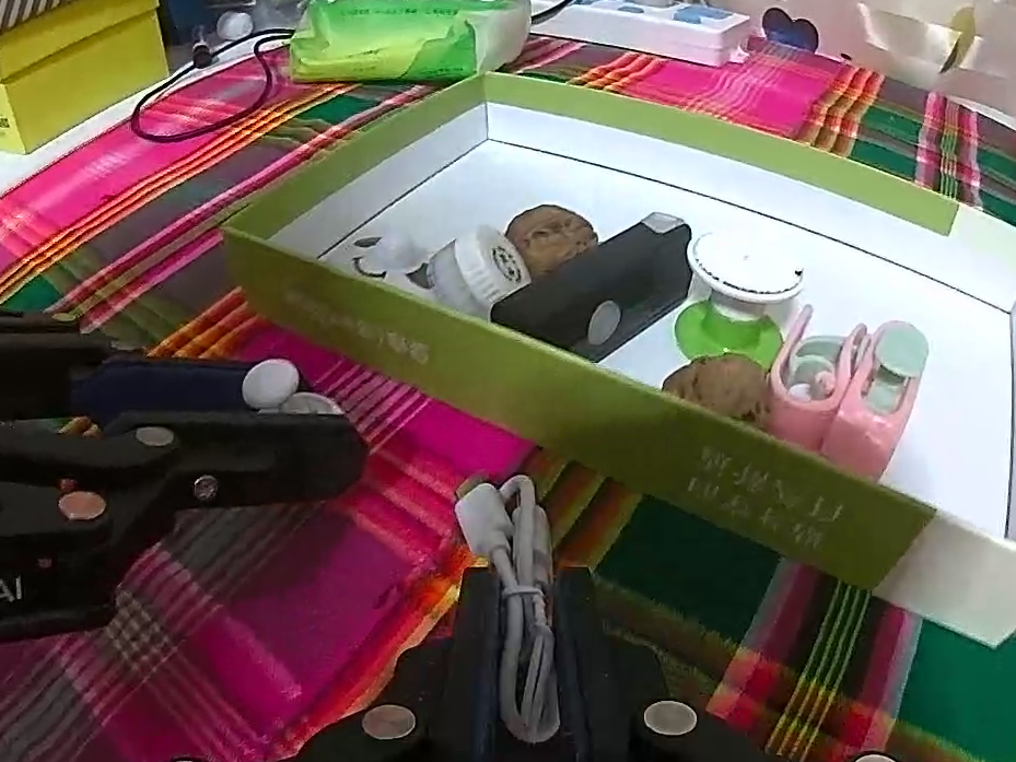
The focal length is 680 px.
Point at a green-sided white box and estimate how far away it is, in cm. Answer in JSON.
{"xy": [968, 532], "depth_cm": 11.0}
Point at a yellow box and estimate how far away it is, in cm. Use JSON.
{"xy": [20, 88], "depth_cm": 33.4}
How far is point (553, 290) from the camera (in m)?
0.171
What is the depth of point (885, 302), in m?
0.208
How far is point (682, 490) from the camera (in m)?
0.150
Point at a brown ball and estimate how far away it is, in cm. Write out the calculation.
Location: (725, 384)
Edge pixels: (684, 366), (767, 400)
Apparent size = sqrt((767 - 684)^2 + (400 - 366)^2) = 90 px
Actual size: about 2.1 cm
Distance from the camera = focal length * actual size / apparent size = 680 * 2.1 / 90 = 15.9 cm
